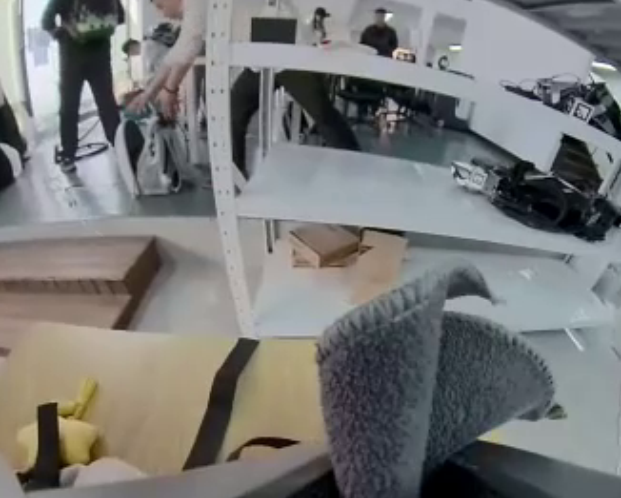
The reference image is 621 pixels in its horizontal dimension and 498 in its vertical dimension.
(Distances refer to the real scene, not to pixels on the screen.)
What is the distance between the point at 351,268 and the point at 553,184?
0.93 metres

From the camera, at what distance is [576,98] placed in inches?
24.47

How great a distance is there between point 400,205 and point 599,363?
1453mm

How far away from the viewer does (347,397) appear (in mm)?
59

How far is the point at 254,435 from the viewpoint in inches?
8.90

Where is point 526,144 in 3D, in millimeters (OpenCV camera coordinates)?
(2786, -1547, 3099)

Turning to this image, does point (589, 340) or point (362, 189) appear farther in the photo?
point (589, 340)

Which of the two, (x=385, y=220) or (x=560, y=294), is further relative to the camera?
(x=560, y=294)

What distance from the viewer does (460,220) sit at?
0.81 m

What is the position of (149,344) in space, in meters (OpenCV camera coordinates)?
(-0.191, 0.102, 0.321)

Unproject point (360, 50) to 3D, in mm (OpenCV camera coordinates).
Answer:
(89, -453, 599)

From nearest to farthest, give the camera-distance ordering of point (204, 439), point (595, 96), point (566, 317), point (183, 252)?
point (204, 439) < point (595, 96) < point (566, 317) < point (183, 252)

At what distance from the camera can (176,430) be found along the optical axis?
0.774 feet

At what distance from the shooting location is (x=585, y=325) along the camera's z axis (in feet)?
3.49

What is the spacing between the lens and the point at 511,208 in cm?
89.7

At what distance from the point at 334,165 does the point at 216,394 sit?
957 millimetres

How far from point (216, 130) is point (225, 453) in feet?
2.16

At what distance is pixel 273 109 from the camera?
1210 millimetres

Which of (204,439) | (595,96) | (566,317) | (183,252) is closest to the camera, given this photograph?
(204,439)

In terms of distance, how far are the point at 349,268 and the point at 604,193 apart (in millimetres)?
1666

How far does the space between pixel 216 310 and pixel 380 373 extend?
4.565ft

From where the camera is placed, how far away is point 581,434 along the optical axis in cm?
69.3

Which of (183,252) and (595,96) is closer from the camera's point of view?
(595,96)
